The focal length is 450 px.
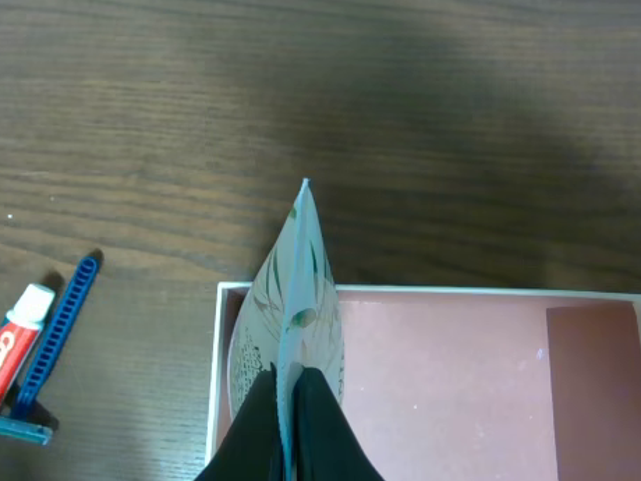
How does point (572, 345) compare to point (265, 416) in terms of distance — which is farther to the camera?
point (572, 345)

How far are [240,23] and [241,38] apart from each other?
0.50 inches

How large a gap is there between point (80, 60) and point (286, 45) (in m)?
0.15

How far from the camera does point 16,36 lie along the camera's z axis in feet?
1.05

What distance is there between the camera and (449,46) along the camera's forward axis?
12.92 inches

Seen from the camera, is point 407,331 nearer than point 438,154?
Yes

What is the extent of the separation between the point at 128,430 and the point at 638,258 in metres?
0.34

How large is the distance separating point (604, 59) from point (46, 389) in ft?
1.43

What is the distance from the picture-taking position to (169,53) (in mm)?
320

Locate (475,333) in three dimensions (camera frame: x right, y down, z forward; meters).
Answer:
(0.095, 0.058, 0.286)

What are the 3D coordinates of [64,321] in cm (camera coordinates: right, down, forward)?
(-16.0, 5.1, 27.1)

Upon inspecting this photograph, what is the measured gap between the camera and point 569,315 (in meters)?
0.26

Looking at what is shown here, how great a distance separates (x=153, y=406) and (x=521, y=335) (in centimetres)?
23.1

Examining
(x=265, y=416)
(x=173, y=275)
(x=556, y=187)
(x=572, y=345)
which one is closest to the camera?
(x=265, y=416)

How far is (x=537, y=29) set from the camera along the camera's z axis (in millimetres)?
333

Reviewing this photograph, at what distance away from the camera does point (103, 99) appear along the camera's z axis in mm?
311

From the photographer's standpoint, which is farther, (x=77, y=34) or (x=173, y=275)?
(x=77, y=34)

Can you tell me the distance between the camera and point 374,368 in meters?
0.28

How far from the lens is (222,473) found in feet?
0.18

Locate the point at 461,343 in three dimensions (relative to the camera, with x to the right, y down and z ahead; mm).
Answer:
(87, 64, 284)

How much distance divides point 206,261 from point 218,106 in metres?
0.11

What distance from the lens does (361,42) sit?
0.33m

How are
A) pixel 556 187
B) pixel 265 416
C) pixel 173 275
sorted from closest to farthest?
pixel 265 416, pixel 173 275, pixel 556 187
